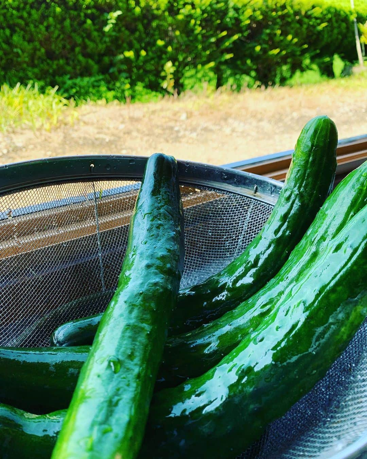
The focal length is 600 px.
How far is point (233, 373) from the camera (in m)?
0.253
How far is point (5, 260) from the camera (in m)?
0.374
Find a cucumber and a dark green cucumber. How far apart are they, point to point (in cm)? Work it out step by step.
Cucumber: at (263, 247), depth ≈ 33.5 cm
Dark green cucumber: at (212, 338), depth ≈ 29.1 cm
Gap in the image plane ≈ 5.3 cm
Depth gap = 33.5 − 29.1 = 4.4 cm
Distance = √(gap in the image plane² + depth gap²) = √(5.3² + 4.4²) = 6.9 cm
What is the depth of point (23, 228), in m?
0.387
